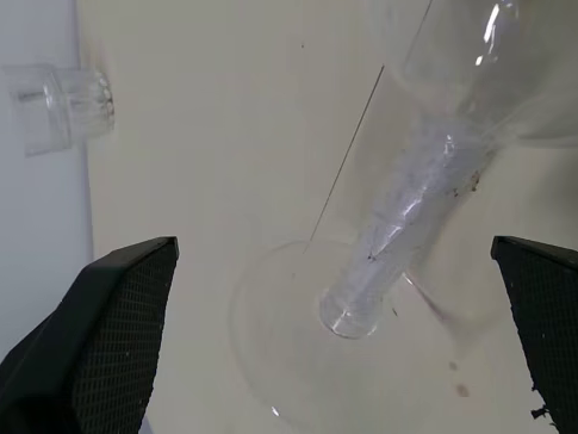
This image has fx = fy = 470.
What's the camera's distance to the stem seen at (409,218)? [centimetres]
16.1 cm.
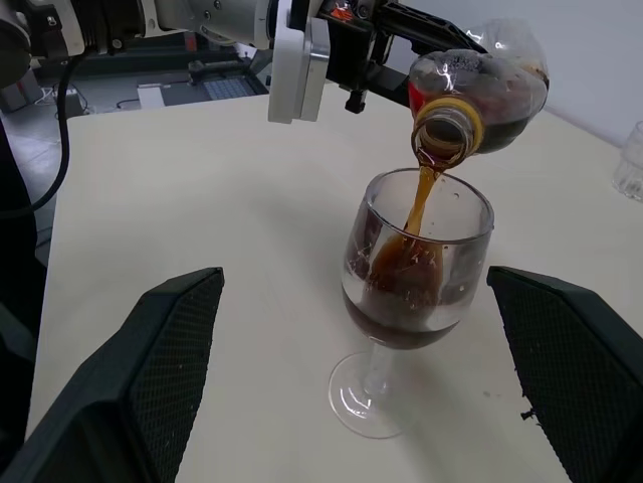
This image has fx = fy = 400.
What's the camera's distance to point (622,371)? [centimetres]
6.0 cm.
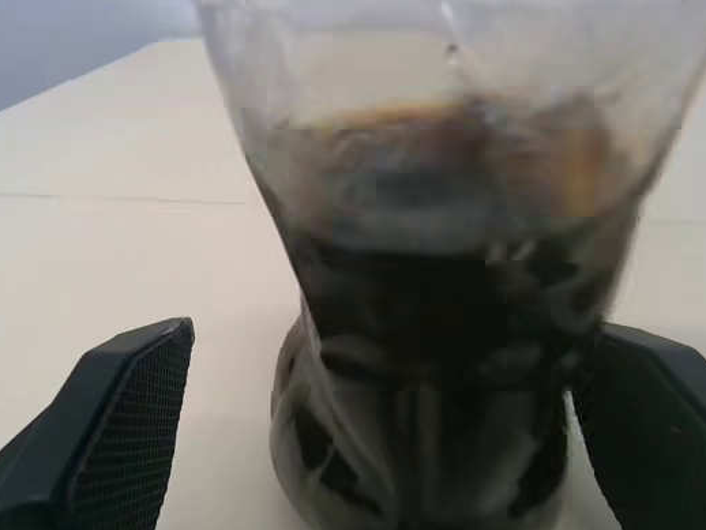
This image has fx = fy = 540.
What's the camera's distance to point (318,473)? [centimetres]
7.9 cm.
